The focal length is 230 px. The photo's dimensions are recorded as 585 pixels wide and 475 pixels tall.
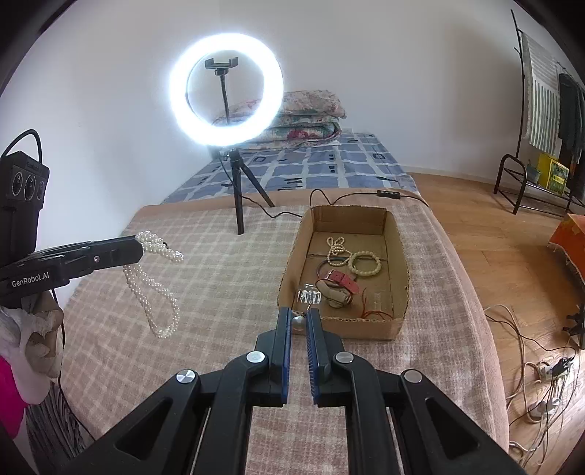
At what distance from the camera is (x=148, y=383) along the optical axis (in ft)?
0.84

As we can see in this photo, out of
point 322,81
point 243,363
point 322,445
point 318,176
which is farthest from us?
point 322,81

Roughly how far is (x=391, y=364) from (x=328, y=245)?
25.9 centimetres

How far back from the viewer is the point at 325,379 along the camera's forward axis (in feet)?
0.24

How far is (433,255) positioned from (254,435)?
42.9cm

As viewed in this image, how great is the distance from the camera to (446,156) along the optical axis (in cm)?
140.0

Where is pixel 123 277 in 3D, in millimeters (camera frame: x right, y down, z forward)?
(-431, 59, 447)

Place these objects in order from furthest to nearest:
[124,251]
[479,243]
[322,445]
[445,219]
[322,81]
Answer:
[322,81], [445,219], [479,243], [322,445], [124,251]

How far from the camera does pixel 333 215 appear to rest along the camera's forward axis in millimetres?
459

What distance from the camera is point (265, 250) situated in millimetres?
467

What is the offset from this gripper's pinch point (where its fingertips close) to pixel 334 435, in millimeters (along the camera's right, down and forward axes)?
(45, 174, 67)

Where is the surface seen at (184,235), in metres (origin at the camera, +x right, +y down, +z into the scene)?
(-0.297, -0.052, 0.556)

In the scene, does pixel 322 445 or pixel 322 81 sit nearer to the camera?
pixel 322 445

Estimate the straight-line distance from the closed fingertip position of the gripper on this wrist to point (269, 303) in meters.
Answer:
0.24

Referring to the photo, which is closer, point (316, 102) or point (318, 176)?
point (318, 176)

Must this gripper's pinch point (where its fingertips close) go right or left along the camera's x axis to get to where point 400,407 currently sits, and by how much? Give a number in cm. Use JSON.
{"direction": "right", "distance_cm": 3.5}

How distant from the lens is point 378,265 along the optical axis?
0.38 meters

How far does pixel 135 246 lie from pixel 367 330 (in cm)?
26.4

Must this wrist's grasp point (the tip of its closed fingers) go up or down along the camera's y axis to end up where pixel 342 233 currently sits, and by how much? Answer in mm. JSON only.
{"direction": "up", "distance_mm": 80}

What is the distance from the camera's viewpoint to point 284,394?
0.222ft

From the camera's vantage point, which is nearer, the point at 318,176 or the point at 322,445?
the point at 322,445

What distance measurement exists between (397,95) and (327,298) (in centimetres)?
163.5

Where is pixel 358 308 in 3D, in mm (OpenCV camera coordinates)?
(96, 82, 323)

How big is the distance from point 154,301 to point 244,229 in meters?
0.27

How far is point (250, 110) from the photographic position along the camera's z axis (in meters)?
1.01

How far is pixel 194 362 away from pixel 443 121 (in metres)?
1.99

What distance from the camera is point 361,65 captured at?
1104 millimetres
